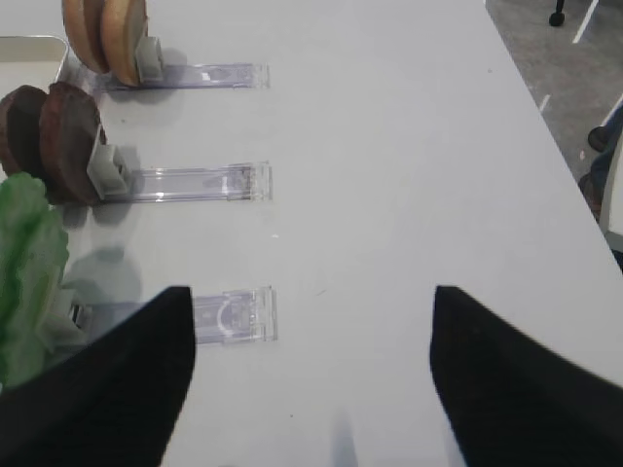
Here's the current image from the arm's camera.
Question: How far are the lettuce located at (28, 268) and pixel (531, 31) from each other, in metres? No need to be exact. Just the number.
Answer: 2.00

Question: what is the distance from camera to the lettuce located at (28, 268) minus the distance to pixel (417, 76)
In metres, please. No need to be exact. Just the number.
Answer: -0.25

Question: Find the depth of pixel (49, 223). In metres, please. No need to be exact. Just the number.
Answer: 0.26

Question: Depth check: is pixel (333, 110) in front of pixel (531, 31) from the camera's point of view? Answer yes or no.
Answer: yes

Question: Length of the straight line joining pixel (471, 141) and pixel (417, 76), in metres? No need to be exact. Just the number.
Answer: 0.10

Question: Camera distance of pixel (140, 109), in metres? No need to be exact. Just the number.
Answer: 0.43

